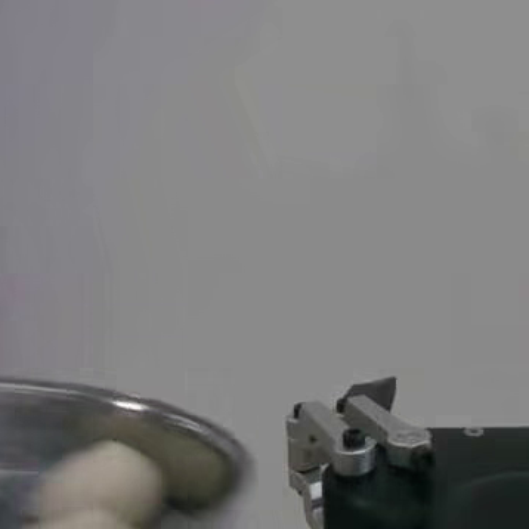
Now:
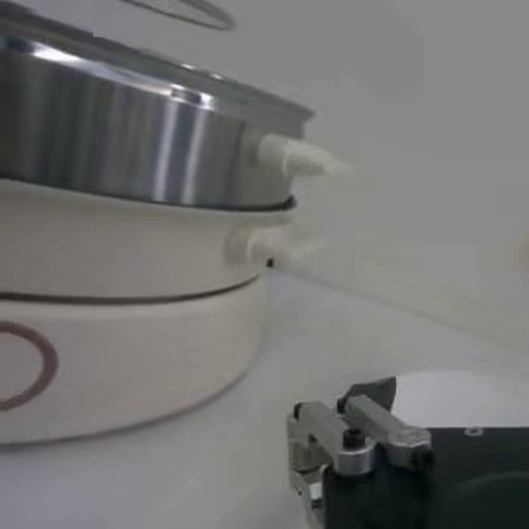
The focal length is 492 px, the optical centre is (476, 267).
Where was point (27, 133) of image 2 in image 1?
out of view
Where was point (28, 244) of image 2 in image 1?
out of view
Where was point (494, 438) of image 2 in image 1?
on the gripper
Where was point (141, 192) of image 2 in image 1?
out of view
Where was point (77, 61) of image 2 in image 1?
out of view
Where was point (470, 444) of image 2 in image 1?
on the gripper
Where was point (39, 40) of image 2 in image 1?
out of view
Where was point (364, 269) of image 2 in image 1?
out of view
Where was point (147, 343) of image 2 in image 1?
out of view
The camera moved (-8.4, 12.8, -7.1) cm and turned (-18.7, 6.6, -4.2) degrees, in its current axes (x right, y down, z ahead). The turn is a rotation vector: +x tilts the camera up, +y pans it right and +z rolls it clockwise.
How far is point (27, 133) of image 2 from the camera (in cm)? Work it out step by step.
Match in image 1: out of view, so can't triangulate
Estimated depth ≈ 21.8 cm
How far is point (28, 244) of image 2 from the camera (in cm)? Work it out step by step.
Match in image 1: out of view, so can't triangulate
Estimated depth ≈ 23.3 cm
